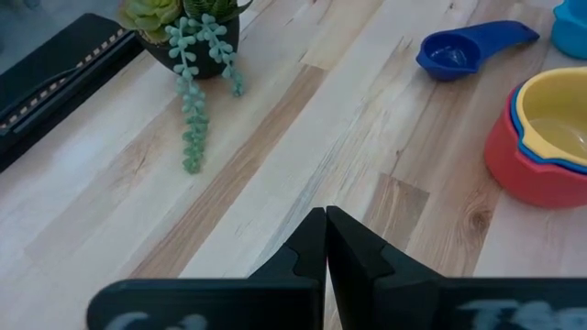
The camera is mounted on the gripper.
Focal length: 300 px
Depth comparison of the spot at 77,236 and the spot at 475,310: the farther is the spot at 77,236.
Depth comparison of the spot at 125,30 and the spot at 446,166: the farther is the spot at 125,30.
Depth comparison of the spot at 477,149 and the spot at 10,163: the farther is the spot at 10,163.
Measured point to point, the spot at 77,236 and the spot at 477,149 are 33.7 centimetres apart.
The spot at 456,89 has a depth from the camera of 27.3 centimetres.
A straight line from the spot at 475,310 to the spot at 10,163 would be 40.2 centimetres long.
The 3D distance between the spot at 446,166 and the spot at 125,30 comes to 39.0 centimetres.
